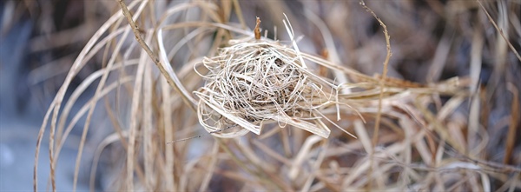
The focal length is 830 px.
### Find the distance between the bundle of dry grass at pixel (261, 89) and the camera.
~55.8 centimeters

